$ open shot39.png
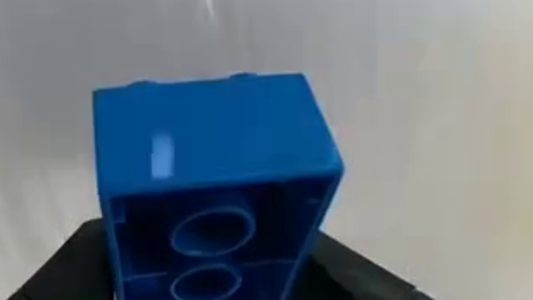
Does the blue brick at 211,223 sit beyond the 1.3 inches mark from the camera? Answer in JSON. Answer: {"answer": true}
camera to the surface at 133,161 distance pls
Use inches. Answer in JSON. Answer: {"answer_in": 2.6}
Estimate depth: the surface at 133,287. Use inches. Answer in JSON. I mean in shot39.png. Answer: {"answer_in": 3.3}
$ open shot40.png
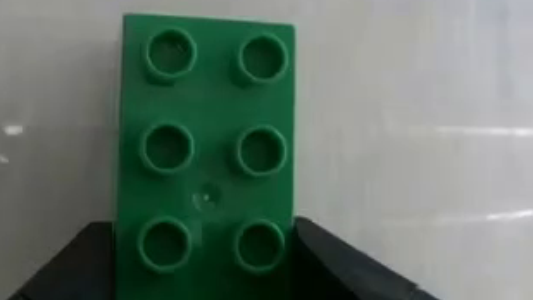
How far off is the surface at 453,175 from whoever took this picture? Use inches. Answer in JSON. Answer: {"answer_in": 5.4}
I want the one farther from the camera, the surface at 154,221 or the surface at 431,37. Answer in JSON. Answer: {"answer": "surface at 431,37"}
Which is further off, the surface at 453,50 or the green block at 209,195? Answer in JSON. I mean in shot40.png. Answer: {"answer": "surface at 453,50"}
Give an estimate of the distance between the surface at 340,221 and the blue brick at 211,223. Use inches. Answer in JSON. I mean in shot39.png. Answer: {"answer_in": 3.1}
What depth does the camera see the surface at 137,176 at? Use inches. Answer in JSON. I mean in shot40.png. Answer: {"answer_in": 3.6}
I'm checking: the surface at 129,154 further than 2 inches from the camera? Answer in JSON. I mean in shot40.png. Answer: {"answer": true}
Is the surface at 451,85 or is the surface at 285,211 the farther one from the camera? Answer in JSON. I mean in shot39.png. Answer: {"answer": "surface at 451,85"}
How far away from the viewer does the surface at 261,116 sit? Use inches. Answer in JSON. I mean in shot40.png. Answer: {"answer_in": 3.9}
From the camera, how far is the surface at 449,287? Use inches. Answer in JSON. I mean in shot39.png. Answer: {"answer_in": 6.7}
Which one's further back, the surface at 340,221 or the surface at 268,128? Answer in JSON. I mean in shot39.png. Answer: {"answer": "surface at 340,221"}
